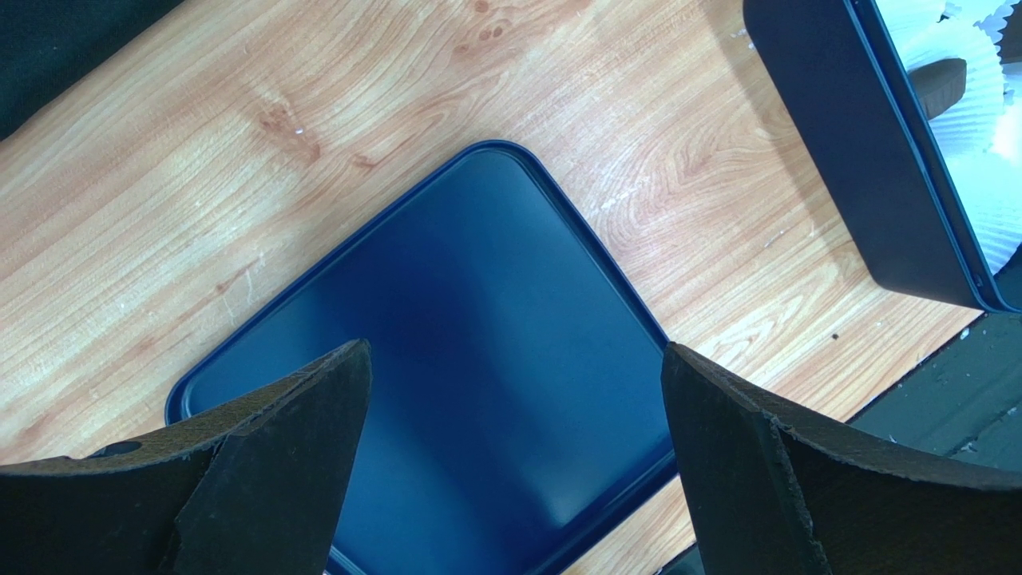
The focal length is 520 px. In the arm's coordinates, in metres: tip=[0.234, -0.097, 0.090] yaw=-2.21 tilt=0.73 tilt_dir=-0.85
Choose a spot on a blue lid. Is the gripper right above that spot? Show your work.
Blue lid: pixel (481, 275)
Where the gripper would land: (482, 304)
Gap right in the image ≈ 0.000 m
Gap up in the image ≈ 0.012 m
Image right, in the arm's axes = (cos(yaw), sin(yaw)) = (cos(-2.21), sin(-2.21)) = (-0.597, -0.803)
Image up, in the arm's axes = (-sin(yaw), cos(yaw)) = (0.803, -0.597)
Move = gap right · image right + gap up · image up = 0.000 · (-0.597, -0.803) + 0.012 · (0.803, -0.597) = (0.010, -0.007) m
New position = tip + move = (0.234, -0.097) + (0.010, -0.007) = (0.244, -0.104) m
Distance to move = √(0.010² + (-0.007)²) = 0.012 m
Lined up (within 0.02 m)? 0.012 < 0.02, so yes
